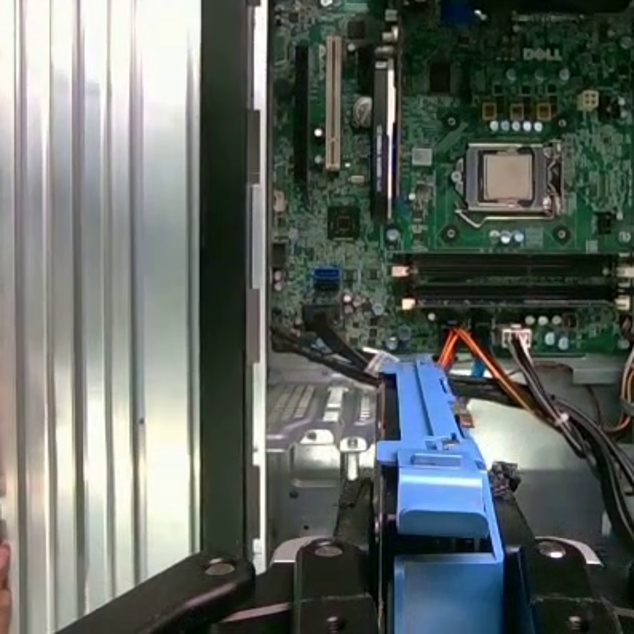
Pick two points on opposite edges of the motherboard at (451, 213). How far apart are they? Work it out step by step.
Real size ≈ 20.3 cm
Opposite edges: (449, 326), (456, 21)
Apparent size = √((456 - 449)² + (326 - 21)²) = 305 px
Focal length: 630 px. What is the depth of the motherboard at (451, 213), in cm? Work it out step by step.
Distance from the camera = focal length · real size / apparent size = 630 · 20.3 / 305 = 41.9 cm
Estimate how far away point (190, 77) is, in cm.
43.2
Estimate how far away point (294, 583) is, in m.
0.100
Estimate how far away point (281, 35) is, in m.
0.417
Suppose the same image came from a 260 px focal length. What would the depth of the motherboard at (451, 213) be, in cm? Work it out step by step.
Distance from the camera = focal length · real size / apparent size = 260 · 20.3 / 305 = 17.3 cm
